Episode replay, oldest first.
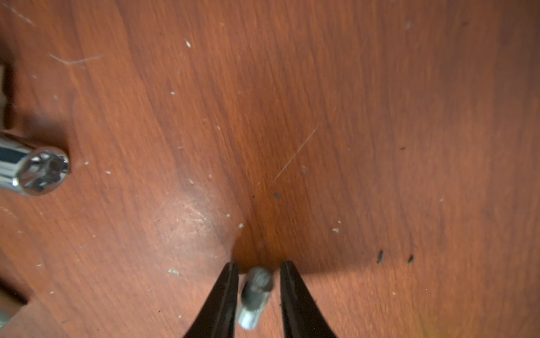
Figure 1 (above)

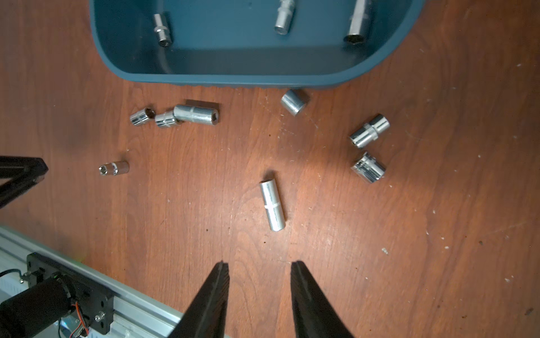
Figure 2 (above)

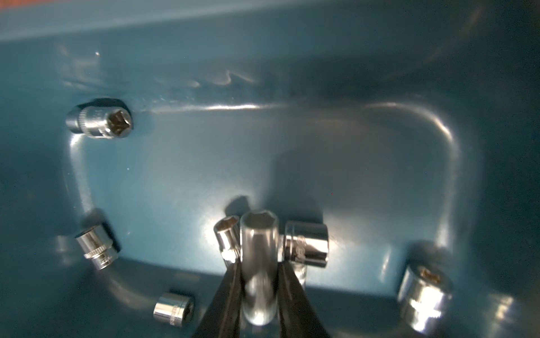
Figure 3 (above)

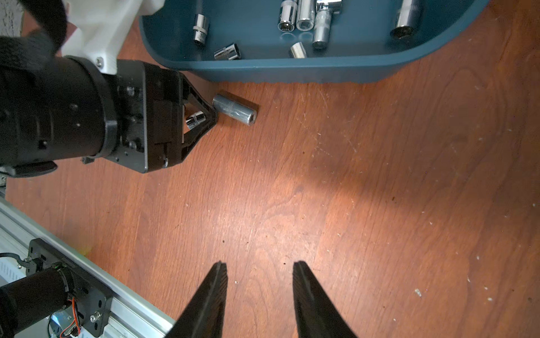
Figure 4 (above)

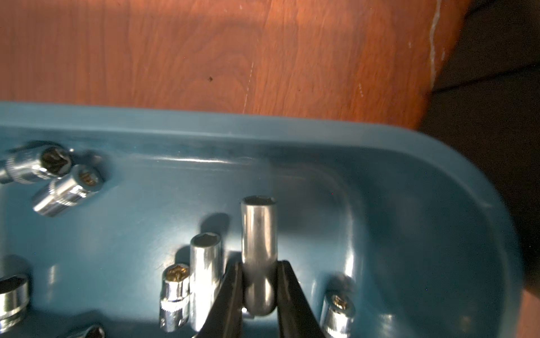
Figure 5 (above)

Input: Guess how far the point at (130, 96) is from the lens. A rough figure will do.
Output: 0.11 m
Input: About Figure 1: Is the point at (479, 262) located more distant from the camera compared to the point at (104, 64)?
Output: Yes
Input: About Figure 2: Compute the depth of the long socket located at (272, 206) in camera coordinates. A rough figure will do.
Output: 0.19 m
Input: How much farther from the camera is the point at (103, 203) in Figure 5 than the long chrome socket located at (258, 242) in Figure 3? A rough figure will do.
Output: 0.03 m
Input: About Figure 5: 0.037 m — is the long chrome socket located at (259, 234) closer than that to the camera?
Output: No
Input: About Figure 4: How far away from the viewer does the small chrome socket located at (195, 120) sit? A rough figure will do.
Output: 0.22 m
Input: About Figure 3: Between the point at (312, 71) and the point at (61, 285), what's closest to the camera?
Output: The point at (312, 71)
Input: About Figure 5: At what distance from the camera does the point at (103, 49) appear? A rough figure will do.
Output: 0.10 m
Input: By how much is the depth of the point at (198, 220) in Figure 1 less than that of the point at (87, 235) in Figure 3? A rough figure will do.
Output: 0.04 m
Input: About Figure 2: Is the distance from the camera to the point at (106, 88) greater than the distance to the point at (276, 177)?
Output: Yes
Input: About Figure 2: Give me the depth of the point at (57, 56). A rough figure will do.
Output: 0.27 m
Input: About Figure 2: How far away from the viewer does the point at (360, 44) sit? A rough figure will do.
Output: 0.16 m
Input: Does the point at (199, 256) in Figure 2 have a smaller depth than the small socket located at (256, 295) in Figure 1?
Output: No
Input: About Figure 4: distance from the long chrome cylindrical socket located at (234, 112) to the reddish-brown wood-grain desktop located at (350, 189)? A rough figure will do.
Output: 0.13 m
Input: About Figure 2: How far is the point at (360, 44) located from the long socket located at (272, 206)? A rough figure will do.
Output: 0.15 m
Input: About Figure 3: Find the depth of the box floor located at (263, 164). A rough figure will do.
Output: 0.10 m
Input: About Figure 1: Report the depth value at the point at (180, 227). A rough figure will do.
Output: 0.09 m
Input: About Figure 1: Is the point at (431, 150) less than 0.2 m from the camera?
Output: Yes
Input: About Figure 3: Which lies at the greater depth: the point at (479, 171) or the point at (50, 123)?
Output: The point at (50, 123)
